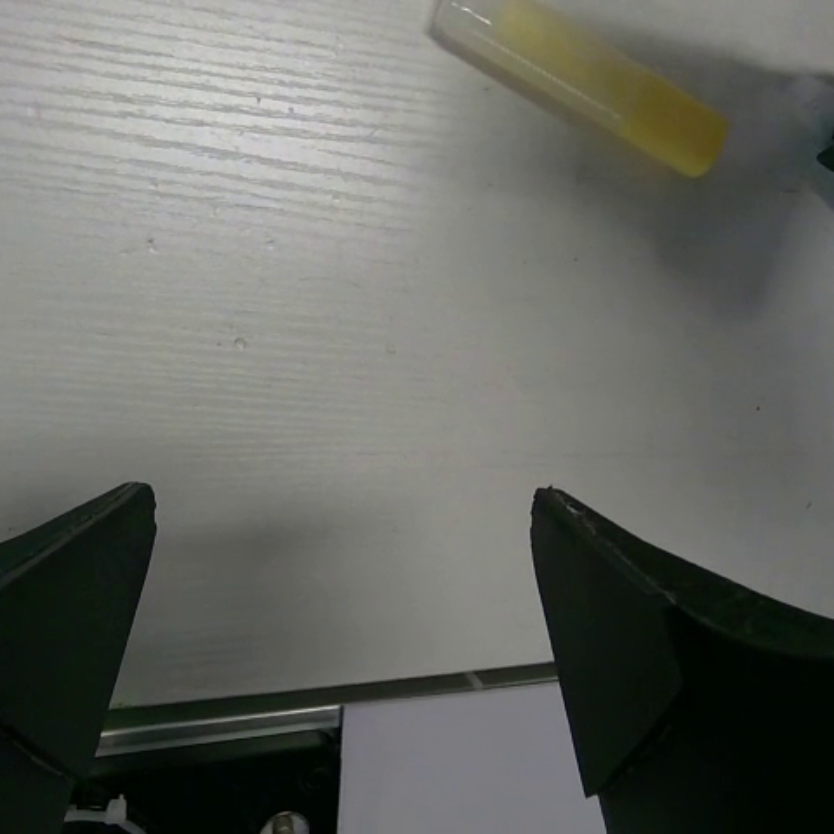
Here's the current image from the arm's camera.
1. If I'm looking through this camera, how far away is the translucent pale yellow stick at (522,42)? (in m) Number only.
0.226
2. Quick one: is the translucent pale yellow stick at (522,42) leftward of the tool tip? Write 1 for yes and 0 for no.
0
